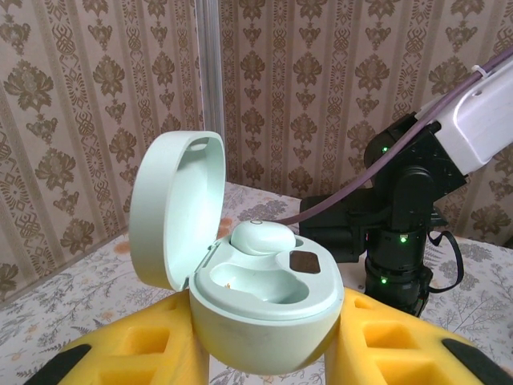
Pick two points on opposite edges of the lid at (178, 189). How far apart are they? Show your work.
Physical size ≈ 4.2 cm
Edges: (164, 287), (187, 131)
Size in pixels = √((187 − 164)² + (287 − 131)²) = 158 px
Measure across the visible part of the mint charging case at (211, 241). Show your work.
Physical size ≈ 6.4 cm
Edges: (140, 165), (319, 356)
Size in pixels = √((319 − 140)² + (356 − 165)²) = 262 px
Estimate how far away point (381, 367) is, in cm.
6.2
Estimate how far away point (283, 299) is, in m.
0.081
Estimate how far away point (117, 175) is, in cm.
64.2
